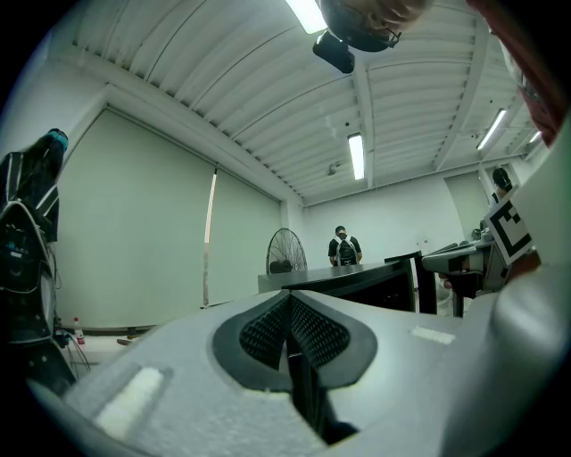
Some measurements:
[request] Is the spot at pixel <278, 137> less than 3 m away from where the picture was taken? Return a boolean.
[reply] True
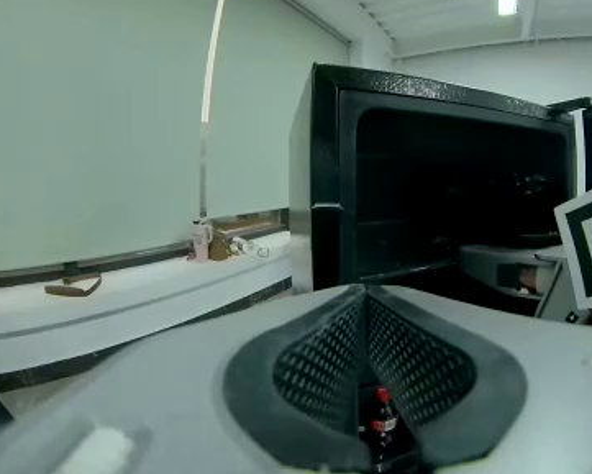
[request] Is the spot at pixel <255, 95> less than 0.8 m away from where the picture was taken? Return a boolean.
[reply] False
